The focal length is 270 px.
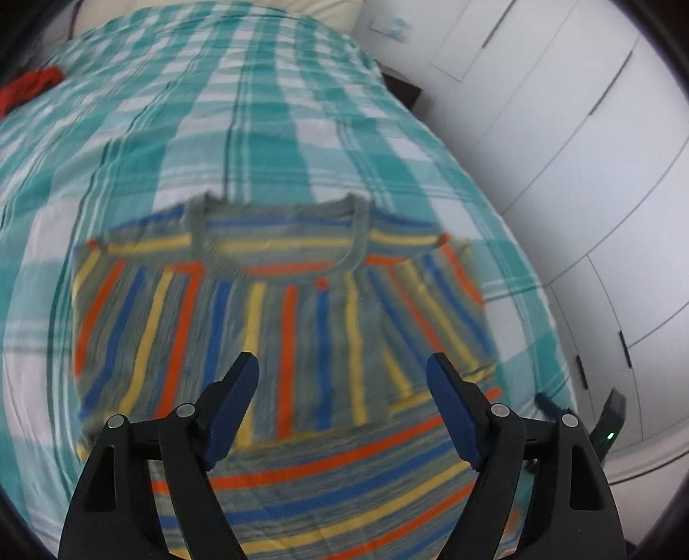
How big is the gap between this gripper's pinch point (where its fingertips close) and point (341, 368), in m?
0.081

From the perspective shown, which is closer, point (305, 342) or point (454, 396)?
point (454, 396)

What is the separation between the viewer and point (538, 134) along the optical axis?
2.501 feet

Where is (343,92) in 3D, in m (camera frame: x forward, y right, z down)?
(0.559, 0.004, -0.494)

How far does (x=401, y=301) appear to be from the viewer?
0.257 m

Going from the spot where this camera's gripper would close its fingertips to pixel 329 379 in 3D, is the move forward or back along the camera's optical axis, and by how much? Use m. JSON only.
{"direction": "forward", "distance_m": 0.066}

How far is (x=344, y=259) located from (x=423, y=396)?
0.491ft

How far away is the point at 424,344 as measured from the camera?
24.3cm

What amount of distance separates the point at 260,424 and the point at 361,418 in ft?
0.253

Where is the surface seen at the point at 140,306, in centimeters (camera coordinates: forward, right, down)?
(16.4, -15.9, 1.9)

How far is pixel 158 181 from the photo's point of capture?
0.725 feet

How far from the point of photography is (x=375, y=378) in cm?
21.0

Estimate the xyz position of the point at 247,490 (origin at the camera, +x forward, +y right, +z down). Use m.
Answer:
(0.130, -0.064, 0.140)

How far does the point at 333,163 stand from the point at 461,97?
136.7 cm

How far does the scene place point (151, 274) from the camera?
7.08 inches

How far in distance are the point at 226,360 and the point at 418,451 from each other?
0.174 meters

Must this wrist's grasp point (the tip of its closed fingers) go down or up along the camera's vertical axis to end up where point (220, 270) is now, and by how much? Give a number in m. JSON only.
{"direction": "up", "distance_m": 0.045}

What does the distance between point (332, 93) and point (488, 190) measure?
0.901 metres

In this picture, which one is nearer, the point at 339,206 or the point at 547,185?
the point at 339,206

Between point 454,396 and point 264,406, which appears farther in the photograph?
point 264,406

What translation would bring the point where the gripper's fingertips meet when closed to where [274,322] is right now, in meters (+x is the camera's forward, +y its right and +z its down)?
(0.074, -0.054, -0.004)

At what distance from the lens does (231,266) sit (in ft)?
0.697

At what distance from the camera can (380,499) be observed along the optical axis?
15.4 centimetres

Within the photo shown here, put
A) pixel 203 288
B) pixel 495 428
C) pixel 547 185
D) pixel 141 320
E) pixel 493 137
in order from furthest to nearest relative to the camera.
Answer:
1. pixel 493 137
2. pixel 547 185
3. pixel 203 288
4. pixel 141 320
5. pixel 495 428

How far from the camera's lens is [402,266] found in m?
0.279

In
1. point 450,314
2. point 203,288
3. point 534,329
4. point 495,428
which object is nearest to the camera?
point 495,428

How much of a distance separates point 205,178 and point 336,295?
19.0 cm
